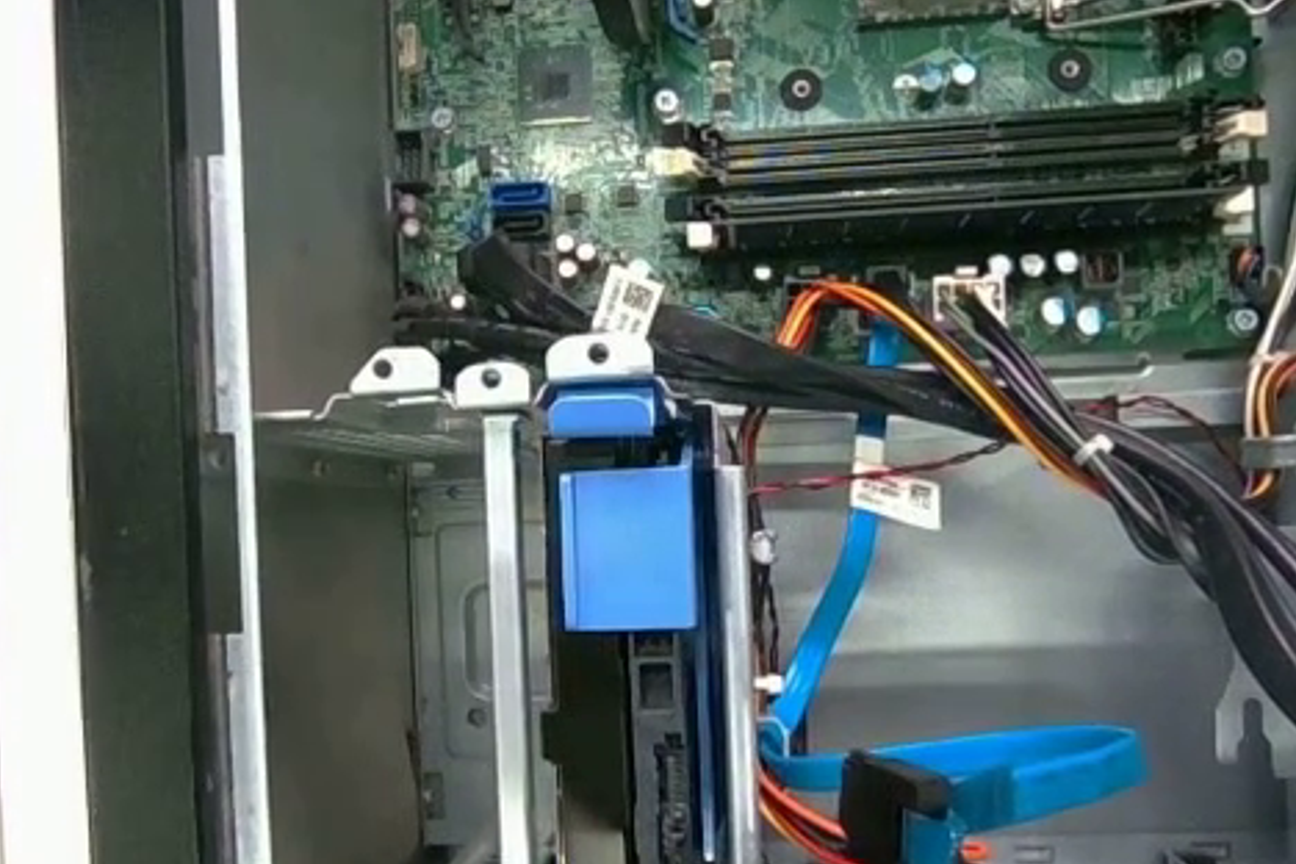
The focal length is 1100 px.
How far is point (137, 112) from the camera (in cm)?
17.0
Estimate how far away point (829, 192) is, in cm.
30.8
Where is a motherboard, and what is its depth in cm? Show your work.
Position in the image: (757, 67)
Opposite edges: (394, 95), (1253, 95)
Size in pixels = 1253 - 394 = 859 px
Physical size ≈ 24.3 cm
Depth = focal length · physical size / size in pixels = 1100 · 24.3 / 859 = 31.1 cm
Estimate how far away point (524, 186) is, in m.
0.32
